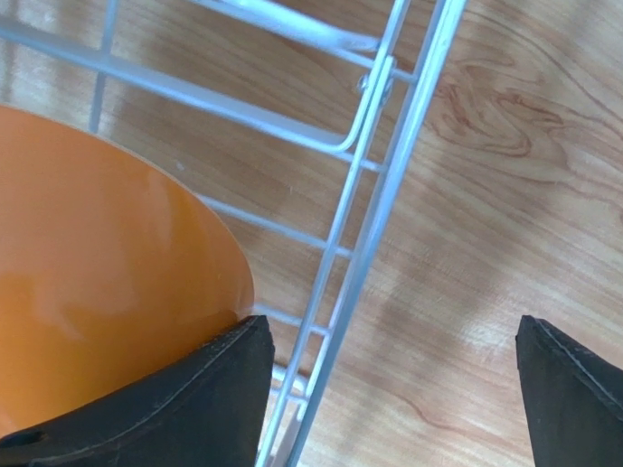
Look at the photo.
[request] Report the point-to-point distance between the spot at pixel x=419, y=401 and the spot at pixel x=269, y=210.
a. 9.8 cm
b. 19.2 cm
c. 73.6 cm
d. 37.6 cm
[reply] a
[request] Tell me the distance between the camera and the spot at pixel x=494, y=365.
a. 35.6 cm
b. 22.1 cm
[reply] b
[request] I want to know how far the spot at pixel x=440, y=356 is from the camera.
a. 22.5 cm
b. 44.0 cm
[reply] a
[request] How much distance separates the camera from the spot at pixel x=146, y=78?
a. 11.6 cm
b. 21.6 cm
c. 75.5 cm
d. 40.4 cm
[reply] b
[request] Estimate the distance from the camera to the spot at pixel x=269, y=210.
a. 63.1 cm
b. 37.4 cm
c. 22.1 cm
[reply] c
[request] Depth reading at the spot at pixel x=338, y=267?
a. 44.8 cm
b. 11.0 cm
c. 90.3 cm
d. 22.2 cm
[reply] d
